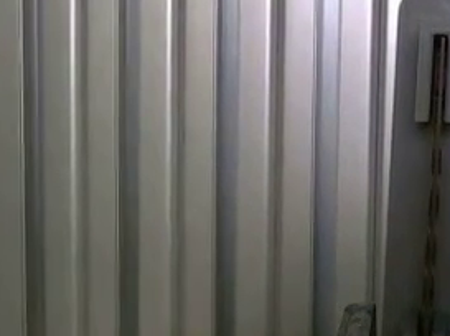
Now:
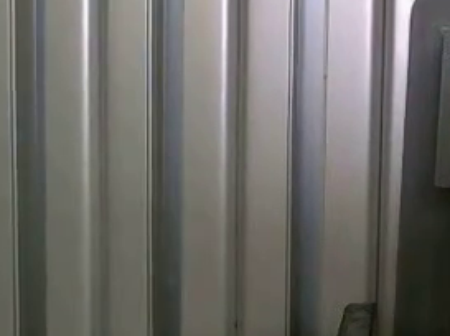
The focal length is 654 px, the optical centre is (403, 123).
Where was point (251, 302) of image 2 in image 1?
[287, 210]
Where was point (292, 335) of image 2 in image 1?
[316, 233]
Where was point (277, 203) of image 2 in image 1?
[305, 140]
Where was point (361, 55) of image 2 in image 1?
[364, 37]
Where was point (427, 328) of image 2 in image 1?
[410, 224]
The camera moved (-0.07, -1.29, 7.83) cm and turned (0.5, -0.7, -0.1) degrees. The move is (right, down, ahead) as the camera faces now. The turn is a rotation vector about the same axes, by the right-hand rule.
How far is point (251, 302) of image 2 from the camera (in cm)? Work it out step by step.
Same point in image 1: (287, 210)
Lens distortion: small
Without the rotation = (287, 210) rotated by (-0.5, 0.7, 0.1) degrees = (295, 215)
Parallax in y = 215 − 302 = -87 px
Pixels from centre = 215 − 123 = 92 px
Depth = (focal length × move down − pixels from centre × move ahead) / parallax = (654 × (-1.29) − 92 × 7.83) / (-87) = (-843.66 − 720.36) / (-87) = -1564.02 / (-87) = 18.0 cm
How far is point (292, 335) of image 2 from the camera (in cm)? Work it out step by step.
Same point in image 1: (316, 233)
Lens distortion: small
Without the rotation = (316, 233) rotated by (-0.5, 0.7, 0.1) degrees = (324, 239)
Parallax in y = 239 − 335 = -96 px
Pixels from centre = 239 − 123 = 116 px
Depth = (focal length × move down − pixels from centre × move ahead) / parallax = (654 × (-1.29) − 116 × 7.83) / (-96) = (-843.66 − 908.28) / (-96) = -1751.94 / (-96) = 18.2 cm
